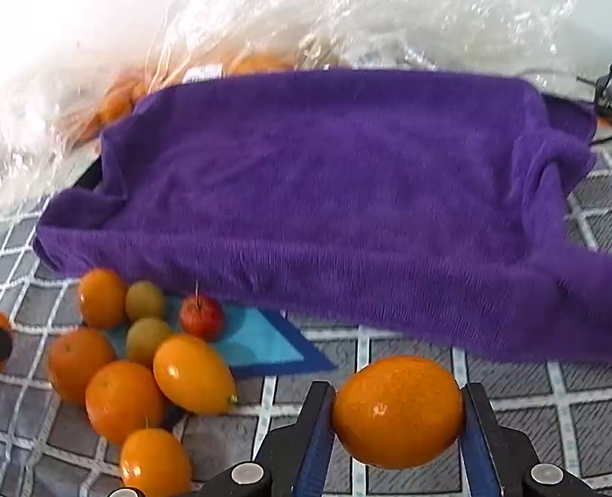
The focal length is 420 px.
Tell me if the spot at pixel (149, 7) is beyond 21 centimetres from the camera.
Yes
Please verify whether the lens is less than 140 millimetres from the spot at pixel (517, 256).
No
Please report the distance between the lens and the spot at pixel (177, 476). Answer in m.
0.145 metres.
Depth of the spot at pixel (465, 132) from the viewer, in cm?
Maybe 28.3 centimetres.
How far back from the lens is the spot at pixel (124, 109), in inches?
That's 17.6 inches.
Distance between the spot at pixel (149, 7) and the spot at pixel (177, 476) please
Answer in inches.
About 20.5 inches.
